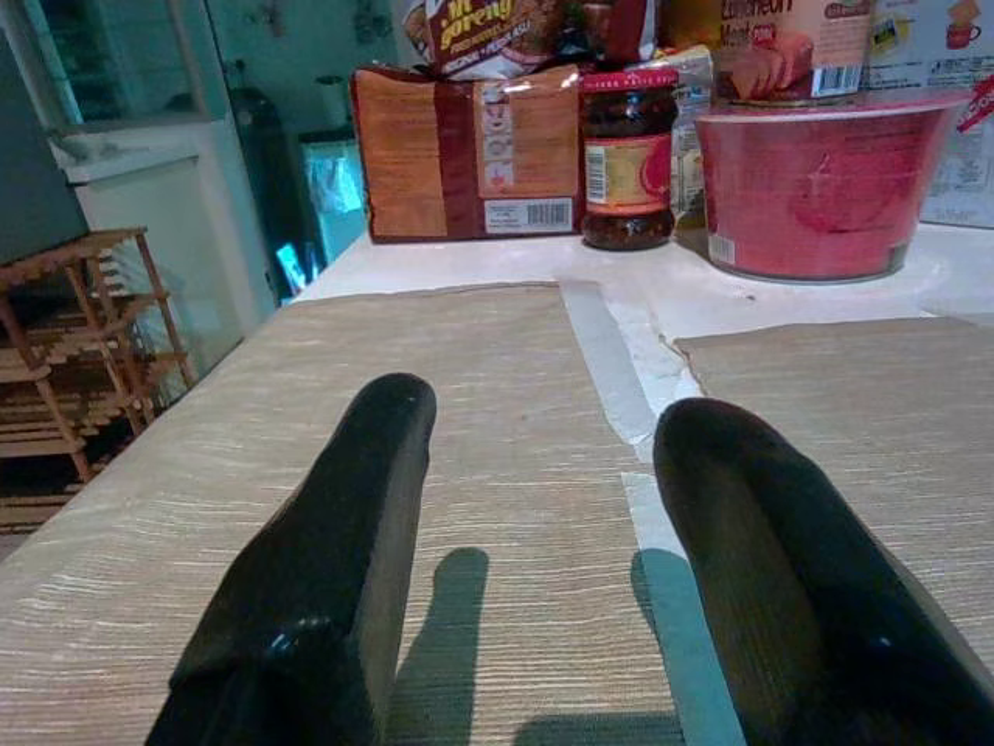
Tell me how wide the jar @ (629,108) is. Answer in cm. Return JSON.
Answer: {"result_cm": 5.3}
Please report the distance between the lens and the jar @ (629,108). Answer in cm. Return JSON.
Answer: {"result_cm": 38.1}
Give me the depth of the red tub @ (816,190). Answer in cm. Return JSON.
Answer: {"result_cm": 30.3}
